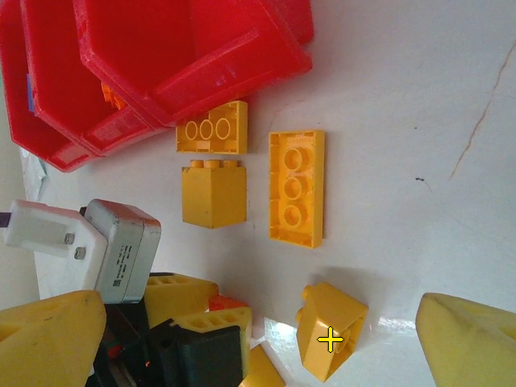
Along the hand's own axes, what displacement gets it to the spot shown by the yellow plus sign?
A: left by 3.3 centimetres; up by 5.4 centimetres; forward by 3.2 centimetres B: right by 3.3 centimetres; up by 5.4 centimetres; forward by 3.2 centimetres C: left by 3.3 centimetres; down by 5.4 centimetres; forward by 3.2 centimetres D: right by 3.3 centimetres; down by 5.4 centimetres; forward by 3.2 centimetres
D
